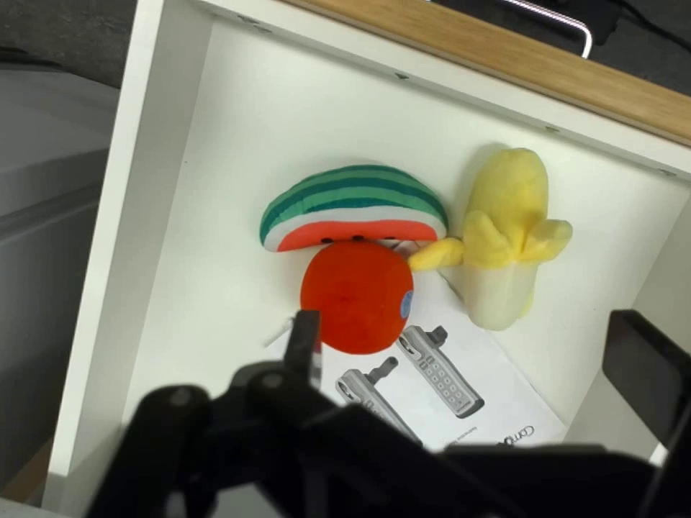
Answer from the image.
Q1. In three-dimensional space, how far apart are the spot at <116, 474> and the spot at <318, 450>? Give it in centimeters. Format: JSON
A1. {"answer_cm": 3.4}

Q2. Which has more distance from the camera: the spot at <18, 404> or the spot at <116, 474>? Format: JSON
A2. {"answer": "spot at <18, 404>"}

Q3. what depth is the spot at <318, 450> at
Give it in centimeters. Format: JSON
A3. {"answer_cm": 9.1}

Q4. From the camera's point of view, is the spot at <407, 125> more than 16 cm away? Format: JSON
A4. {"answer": true}

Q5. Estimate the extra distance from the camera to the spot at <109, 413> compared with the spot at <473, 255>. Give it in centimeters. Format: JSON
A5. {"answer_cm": 6.7}

